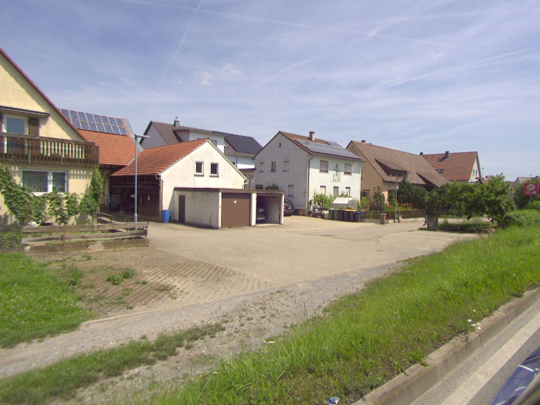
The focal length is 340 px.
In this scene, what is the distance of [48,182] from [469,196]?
26.1 metres

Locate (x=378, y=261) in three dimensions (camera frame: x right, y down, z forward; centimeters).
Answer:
(350, 182, 1107)

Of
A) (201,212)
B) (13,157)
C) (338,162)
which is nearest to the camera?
(13,157)

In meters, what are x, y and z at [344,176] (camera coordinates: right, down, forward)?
(9.04, -3.02, 41.23)

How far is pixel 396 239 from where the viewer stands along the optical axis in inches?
690

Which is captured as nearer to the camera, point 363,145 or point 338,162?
point 338,162

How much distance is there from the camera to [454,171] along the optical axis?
7310cm

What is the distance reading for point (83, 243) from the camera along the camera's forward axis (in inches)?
452

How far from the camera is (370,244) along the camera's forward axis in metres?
15.4

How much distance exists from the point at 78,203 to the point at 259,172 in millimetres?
26272

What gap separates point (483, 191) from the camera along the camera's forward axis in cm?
2368

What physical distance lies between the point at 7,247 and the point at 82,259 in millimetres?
2579

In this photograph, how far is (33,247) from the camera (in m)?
10.5

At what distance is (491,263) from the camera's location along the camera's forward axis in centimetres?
699

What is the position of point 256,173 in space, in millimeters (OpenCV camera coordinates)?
(-1665, -3469, 42464)

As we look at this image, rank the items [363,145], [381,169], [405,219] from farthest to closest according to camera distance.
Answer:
[363,145] → [381,169] → [405,219]

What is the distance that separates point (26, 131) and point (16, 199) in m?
4.74

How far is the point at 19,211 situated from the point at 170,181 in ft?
36.9

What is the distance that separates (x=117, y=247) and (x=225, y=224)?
1004 cm

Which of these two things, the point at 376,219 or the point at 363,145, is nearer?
the point at 376,219

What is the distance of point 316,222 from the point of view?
96.4 ft

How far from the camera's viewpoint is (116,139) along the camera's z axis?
35989mm
